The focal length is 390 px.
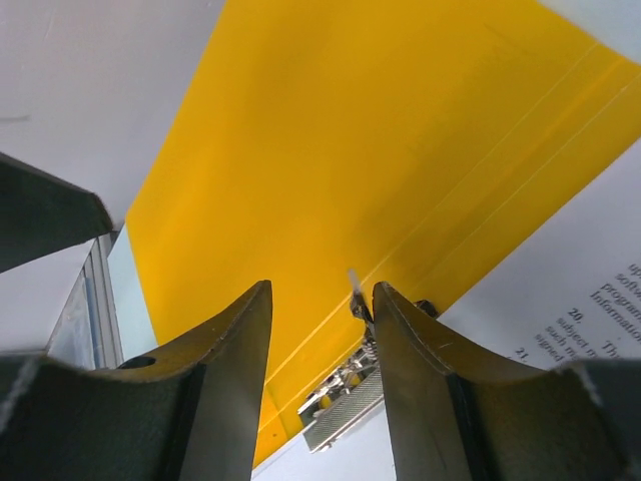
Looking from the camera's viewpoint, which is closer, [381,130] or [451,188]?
[451,188]

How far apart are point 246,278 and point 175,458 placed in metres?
0.189

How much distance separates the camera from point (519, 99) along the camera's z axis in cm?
14.6

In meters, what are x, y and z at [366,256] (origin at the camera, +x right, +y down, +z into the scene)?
(0.020, 0.006, 0.187)

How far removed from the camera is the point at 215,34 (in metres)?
0.294

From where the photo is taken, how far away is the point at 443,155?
165 millimetres

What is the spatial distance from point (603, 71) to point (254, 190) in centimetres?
18.4

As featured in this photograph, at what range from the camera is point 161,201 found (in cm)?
33.7

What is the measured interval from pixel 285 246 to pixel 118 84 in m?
0.275

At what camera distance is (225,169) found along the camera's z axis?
0.272m

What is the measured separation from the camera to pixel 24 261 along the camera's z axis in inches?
5.11

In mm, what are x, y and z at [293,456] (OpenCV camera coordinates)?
(-16, 112, 205)

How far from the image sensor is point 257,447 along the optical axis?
226mm

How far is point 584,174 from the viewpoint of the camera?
0.427ft

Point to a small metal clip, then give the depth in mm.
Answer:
(341, 401), 176 mm

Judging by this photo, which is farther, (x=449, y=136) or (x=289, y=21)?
(x=289, y=21)

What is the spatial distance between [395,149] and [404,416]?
0.403ft

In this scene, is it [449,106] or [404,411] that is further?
[449,106]
